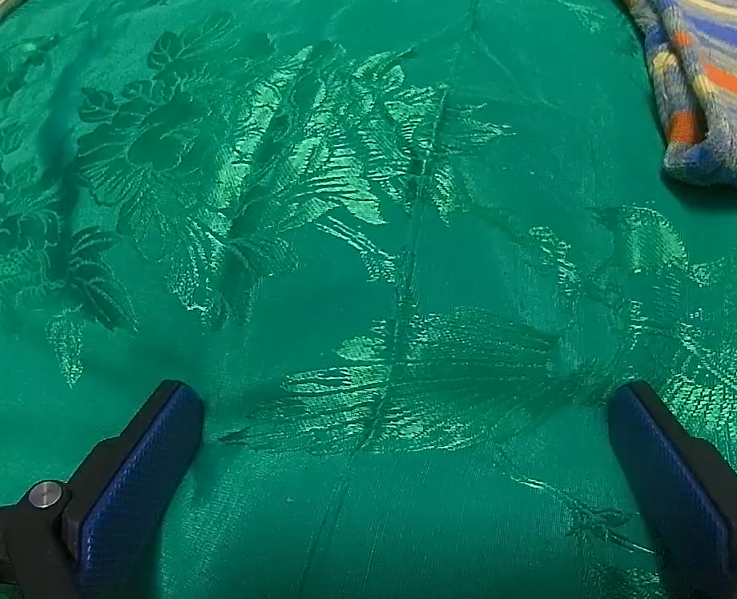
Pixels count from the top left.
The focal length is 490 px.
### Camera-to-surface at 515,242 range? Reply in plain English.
It's roughly 0.104 m from the lens.

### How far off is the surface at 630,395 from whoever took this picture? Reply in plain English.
Maybe 0.082 m.

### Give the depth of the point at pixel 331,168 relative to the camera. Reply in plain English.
It's 0.123 m away.

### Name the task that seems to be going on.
Possibly handling or folding fabric

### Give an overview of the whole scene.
Glossy green fabric with woven flowers and leaves fills most of the view, with a visible crease running down it. A soft-looking cloth with blue, orange and pale stripes lies at the upper right. Two black gripper fingers with blue pads reach in from the lower left and lower right, with nothing held between them.

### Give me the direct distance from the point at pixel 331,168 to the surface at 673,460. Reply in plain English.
roughly 0.102 m

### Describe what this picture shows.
A two-fingered gripper with blue pads is open above shiny green fabric with a woven floral pattern, with a folded, striped, multicoloured cloth at the upper right.

